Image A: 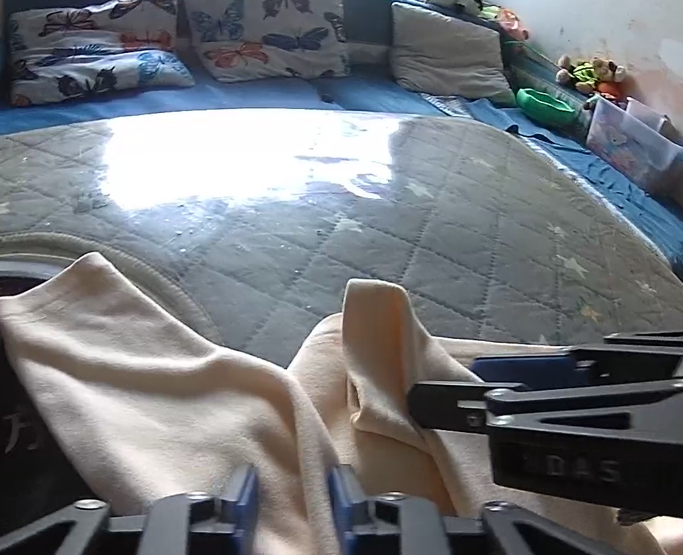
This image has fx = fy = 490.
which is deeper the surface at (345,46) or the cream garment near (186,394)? Looks like the surface at (345,46).
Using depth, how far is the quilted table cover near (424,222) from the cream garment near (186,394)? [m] About 0.23 m.
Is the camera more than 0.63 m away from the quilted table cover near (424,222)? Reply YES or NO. NO.
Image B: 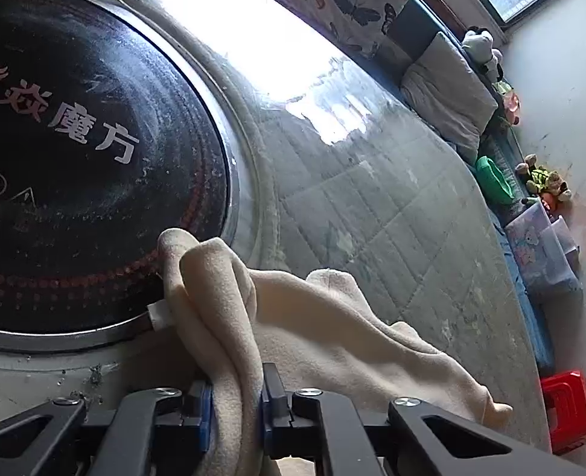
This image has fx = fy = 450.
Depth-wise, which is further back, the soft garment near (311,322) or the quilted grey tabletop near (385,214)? The quilted grey tabletop is the more distant one.
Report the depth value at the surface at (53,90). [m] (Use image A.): The surface at (53,90) sits about 1.21 m away.
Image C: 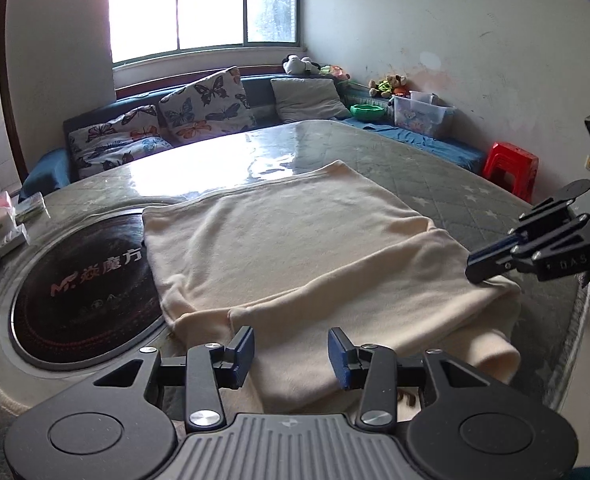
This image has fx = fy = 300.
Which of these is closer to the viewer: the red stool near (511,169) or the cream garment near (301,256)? The cream garment, it seems.
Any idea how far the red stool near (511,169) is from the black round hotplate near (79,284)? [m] Best guess: 1.90 m.
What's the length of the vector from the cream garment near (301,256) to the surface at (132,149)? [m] 1.58 m
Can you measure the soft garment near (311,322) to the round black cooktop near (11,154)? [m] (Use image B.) It comes to 0.15 m.
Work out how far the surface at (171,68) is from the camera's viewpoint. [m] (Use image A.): The depth is 1.43 m.
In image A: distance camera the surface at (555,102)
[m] 1.98 m.
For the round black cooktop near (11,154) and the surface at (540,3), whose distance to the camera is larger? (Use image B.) The surface at (540,3) is deeper.
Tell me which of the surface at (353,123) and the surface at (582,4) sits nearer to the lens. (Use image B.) The surface at (353,123), I think.
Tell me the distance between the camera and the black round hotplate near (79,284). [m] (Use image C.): Somewhere near 0.24 m.
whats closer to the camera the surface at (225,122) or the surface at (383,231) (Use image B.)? Should be the surface at (225,122).
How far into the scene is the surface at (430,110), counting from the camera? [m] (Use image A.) Looks like 1.70 m.
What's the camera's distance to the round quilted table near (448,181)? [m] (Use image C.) Looks like 0.43 m.
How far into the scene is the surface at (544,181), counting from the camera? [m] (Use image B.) 2.15 m.
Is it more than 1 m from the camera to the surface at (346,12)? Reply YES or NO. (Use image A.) YES.
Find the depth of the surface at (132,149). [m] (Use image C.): Roughly 1.43 m from the viewpoint.
